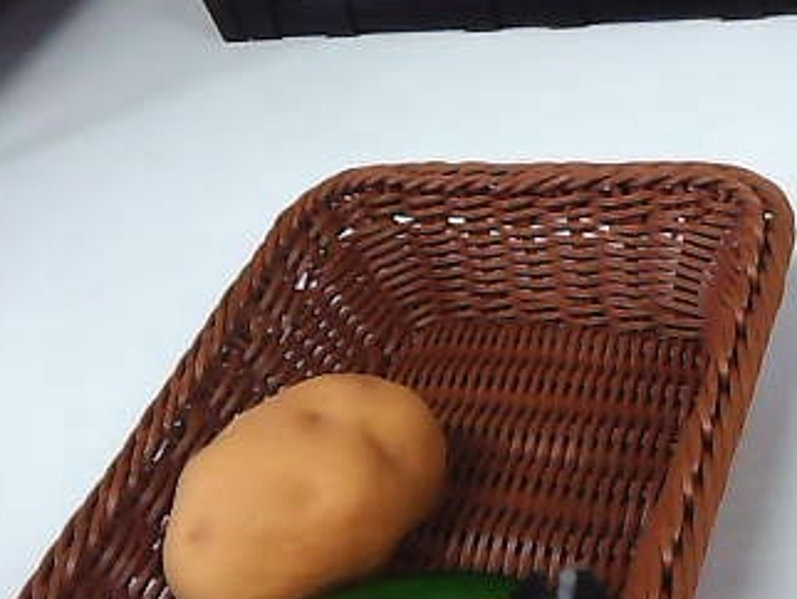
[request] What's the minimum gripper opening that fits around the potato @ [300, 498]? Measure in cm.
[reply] Around 6.2 cm across.
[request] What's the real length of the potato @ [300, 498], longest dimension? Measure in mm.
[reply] Probably 92 mm.
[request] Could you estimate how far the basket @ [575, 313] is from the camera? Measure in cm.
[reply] The camera is 43.1 cm from the basket @ [575, 313].
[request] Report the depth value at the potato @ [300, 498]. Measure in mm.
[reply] About 329 mm.
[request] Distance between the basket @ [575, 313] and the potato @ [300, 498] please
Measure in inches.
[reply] roughly 5.7 in
